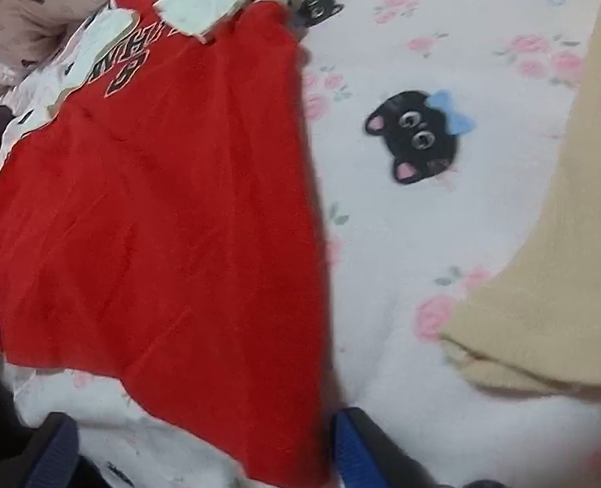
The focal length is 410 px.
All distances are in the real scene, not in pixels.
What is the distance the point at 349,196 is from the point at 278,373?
0.058 metres

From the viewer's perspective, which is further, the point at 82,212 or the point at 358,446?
the point at 82,212

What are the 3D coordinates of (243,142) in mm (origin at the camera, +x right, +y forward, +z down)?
(-21, 154, -39)

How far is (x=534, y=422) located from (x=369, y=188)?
8.1cm

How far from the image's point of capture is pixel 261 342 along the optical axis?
12.0 cm

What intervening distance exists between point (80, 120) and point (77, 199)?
0.095 metres

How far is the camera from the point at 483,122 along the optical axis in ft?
0.369

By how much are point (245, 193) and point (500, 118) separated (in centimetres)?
8.9

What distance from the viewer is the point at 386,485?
0.253 ft

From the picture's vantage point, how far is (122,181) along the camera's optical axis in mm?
204

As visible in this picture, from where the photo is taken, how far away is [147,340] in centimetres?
15.7

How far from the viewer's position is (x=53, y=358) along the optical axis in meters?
0.201

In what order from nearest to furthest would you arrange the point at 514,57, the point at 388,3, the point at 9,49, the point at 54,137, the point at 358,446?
the point at 358,446 → the point at 514,57 → the point at 388,3 → the point at 54,137 → the point at 9,49

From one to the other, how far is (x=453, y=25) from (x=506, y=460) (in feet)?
0.479

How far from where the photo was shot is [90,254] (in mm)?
194

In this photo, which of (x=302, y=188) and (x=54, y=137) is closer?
(x=302, y=188)

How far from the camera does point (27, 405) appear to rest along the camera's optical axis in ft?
0.802

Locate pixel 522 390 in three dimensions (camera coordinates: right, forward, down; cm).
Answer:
(5.3, 8.1, 3.0)

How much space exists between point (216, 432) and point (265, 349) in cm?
3.7

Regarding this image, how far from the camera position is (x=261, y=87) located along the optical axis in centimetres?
16.5

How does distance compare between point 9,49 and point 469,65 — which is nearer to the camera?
point 469,65

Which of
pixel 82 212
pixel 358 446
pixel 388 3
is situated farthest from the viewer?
pixel 82 212

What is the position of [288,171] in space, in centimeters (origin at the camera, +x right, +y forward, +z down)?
(-0.3, 13.9, -2.5)
